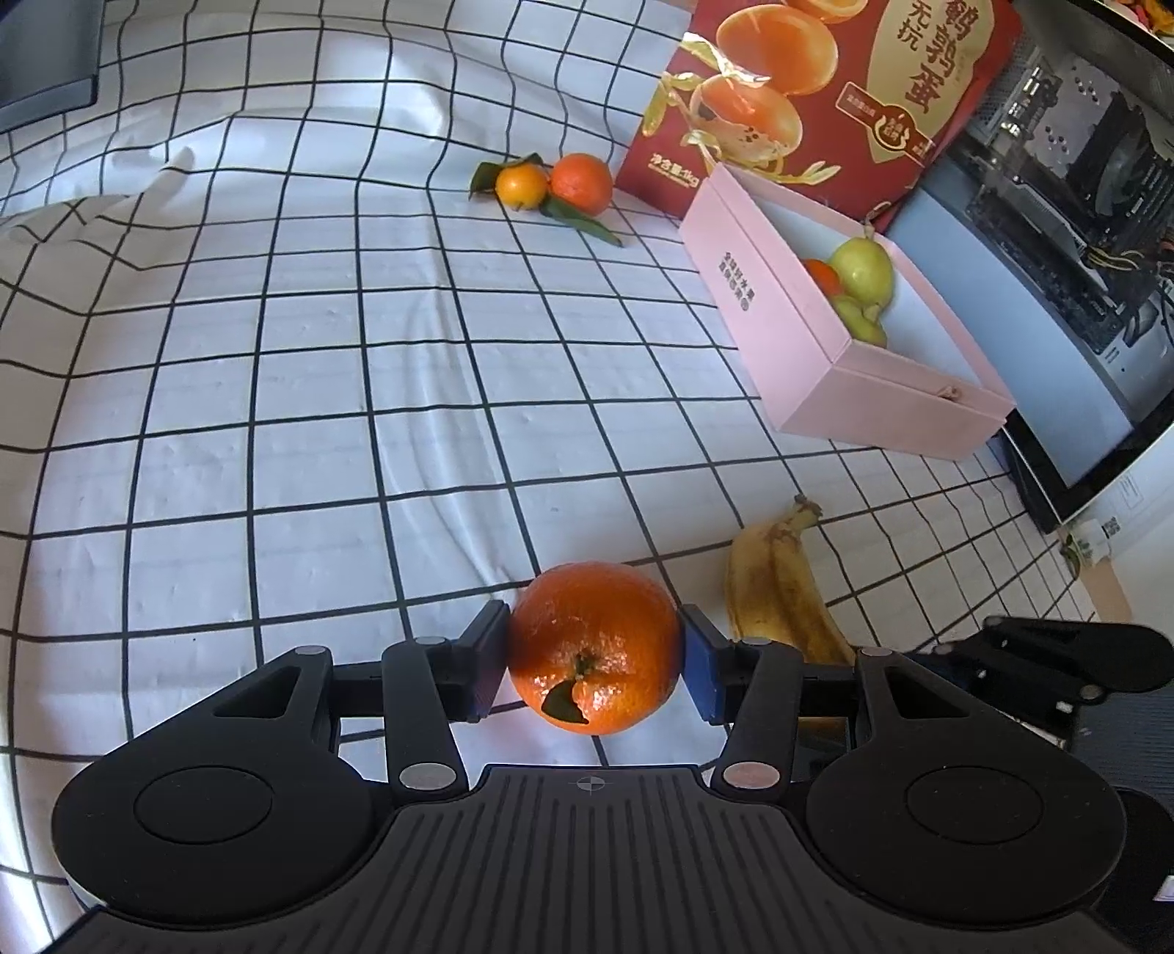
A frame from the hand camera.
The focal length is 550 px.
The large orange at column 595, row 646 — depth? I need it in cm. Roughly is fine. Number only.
12
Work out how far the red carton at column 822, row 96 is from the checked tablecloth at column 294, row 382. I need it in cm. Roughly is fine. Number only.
39
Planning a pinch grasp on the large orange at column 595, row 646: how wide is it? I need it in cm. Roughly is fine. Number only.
4
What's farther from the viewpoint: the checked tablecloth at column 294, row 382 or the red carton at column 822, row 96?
red carton
